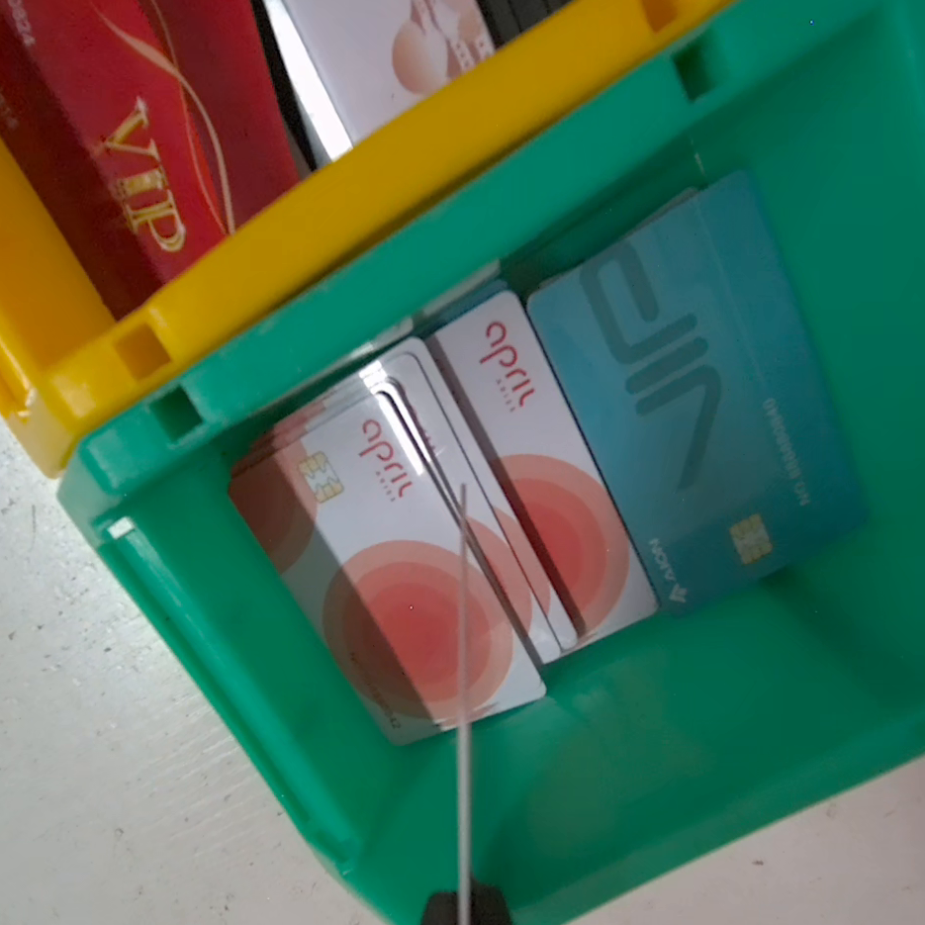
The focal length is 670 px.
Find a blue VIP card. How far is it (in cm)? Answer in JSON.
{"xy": [672, 331], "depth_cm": 15.2}
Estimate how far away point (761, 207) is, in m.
0.14
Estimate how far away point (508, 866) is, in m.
0.14
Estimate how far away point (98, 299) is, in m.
0.16
